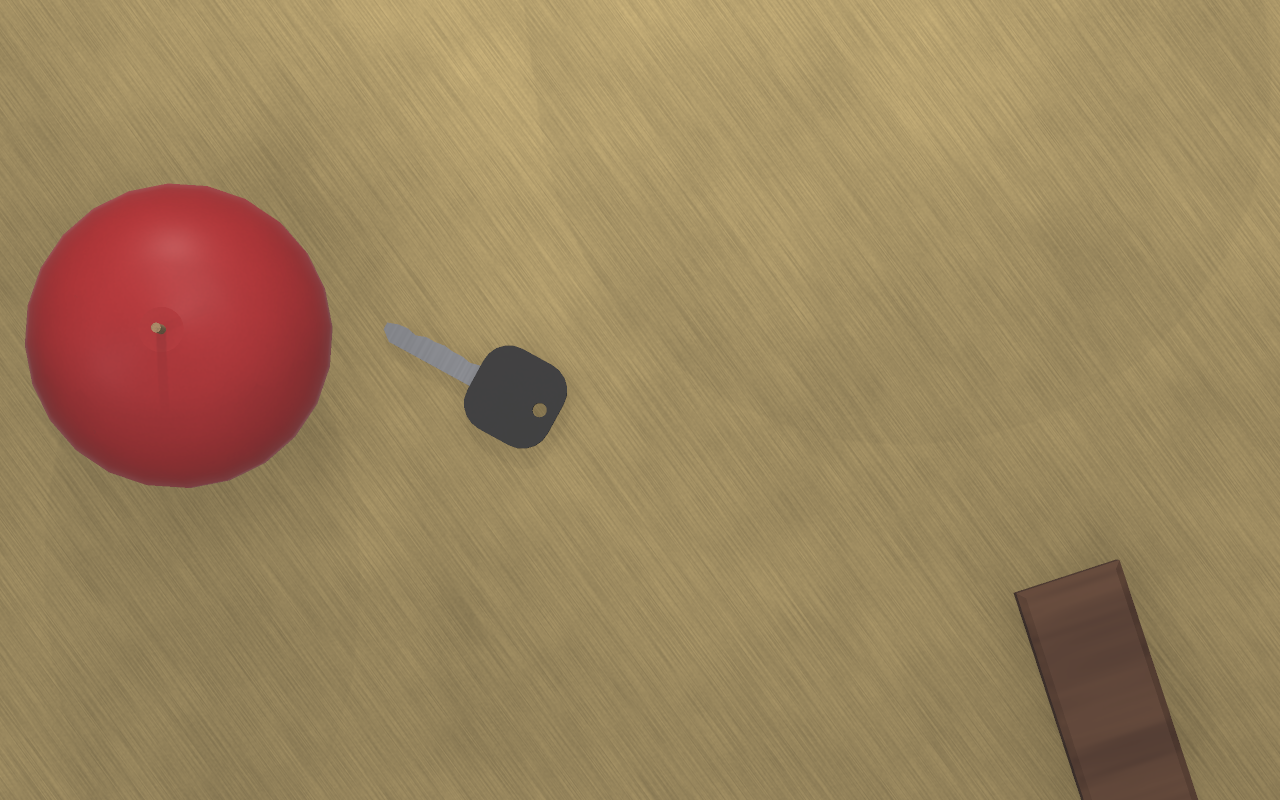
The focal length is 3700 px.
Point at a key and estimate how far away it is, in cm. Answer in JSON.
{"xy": [496, 387], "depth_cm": 102.9}
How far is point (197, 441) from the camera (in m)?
0.968
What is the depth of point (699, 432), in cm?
103.2
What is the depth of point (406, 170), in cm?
103.5
